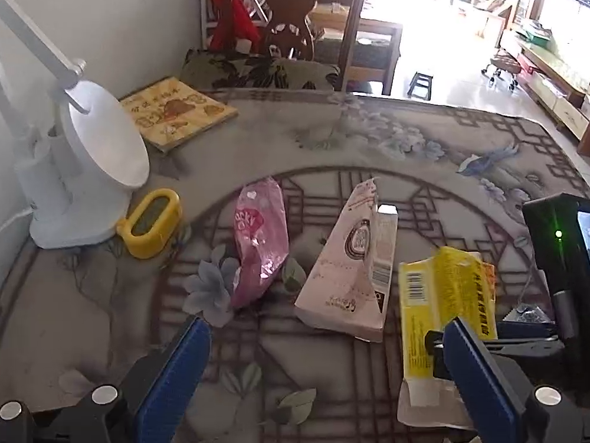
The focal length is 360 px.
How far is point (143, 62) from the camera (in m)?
0.672
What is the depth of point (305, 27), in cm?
90.3
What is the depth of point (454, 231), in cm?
42.7
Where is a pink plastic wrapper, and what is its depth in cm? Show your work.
Pixel: (259, 210)
Edge pixels: (236, 242), (288, 244)
Apparent size = √((288 - 236)² + (244 - 242)²) = 52 px
True size ≈ 5.3 cm
Distance = focal length · true size / apparent size = 360 · 5.3 / 52 = 36.7 cm
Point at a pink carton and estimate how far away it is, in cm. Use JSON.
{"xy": [344, 295], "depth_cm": 30.9}
